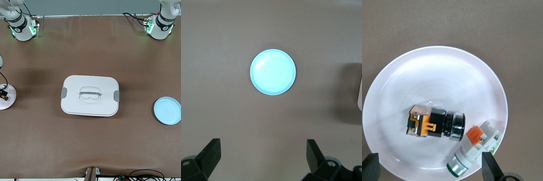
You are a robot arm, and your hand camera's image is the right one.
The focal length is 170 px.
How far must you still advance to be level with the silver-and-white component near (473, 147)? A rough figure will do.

5 centimetres.

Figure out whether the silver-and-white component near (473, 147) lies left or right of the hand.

For the silver-and-white component near (473, 147), it's right.

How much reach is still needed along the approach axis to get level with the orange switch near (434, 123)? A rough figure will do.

Looks like 4 centimetres.

